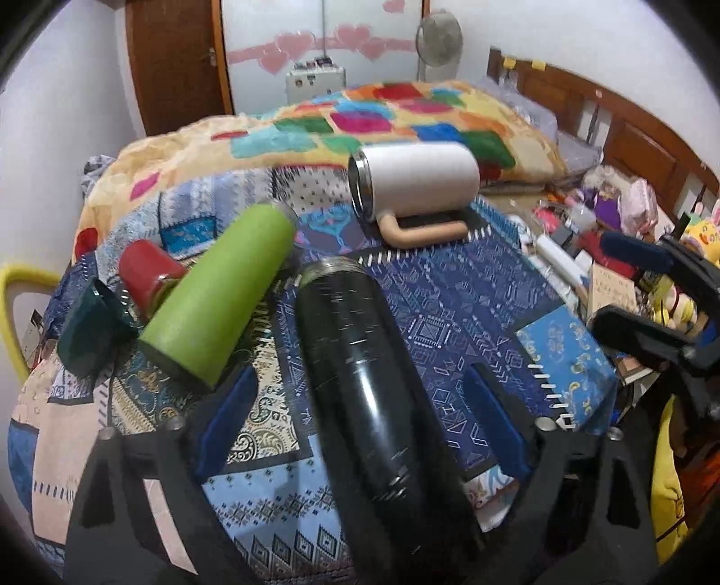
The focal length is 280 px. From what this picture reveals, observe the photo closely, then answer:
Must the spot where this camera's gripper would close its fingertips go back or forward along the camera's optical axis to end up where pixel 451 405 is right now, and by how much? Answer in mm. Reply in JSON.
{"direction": "forward", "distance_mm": 37}

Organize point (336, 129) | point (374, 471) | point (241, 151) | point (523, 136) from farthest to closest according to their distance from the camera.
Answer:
point (523, 136), point (336, 129), point (241, 151), point (374, 471)

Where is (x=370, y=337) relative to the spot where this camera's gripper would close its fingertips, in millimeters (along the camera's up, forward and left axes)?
(11, 6, -5)

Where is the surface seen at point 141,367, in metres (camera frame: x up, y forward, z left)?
(-0.069, 0.183, 0.195)

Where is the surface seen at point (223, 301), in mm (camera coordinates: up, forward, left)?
(-8, 173, 94)

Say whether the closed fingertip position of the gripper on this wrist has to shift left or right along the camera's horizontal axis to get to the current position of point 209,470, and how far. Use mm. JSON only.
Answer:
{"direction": "left", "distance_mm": 43}

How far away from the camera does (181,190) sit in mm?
405

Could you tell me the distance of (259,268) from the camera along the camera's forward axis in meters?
0.21

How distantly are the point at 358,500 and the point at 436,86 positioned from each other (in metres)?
1.28

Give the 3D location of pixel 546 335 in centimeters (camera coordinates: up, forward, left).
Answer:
(-4.0, 20.1, -16.3)

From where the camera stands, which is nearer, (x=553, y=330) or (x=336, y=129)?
(x=553, y=330)

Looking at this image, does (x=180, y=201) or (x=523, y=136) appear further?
(x=523, y=136)

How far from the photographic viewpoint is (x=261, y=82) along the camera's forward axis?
1.45 metres

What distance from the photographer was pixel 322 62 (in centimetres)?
130.7

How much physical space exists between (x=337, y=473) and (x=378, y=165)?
24.9cm

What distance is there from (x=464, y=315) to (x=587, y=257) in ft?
1.57

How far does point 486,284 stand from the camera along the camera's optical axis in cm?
24.3

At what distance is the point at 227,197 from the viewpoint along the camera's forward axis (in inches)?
16.98

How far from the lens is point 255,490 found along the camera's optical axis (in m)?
0.13

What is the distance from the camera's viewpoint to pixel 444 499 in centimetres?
8.1

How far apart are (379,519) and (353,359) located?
0.07 metres

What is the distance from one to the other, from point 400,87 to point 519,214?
2.234 ft

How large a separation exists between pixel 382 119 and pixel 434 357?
0.73m

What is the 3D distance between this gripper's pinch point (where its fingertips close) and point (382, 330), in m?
0.02

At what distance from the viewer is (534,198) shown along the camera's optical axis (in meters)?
0.73

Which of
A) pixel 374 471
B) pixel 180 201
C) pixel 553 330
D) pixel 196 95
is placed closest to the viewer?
pixel 374 471

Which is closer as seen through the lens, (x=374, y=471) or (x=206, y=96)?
(x=374, y=471)
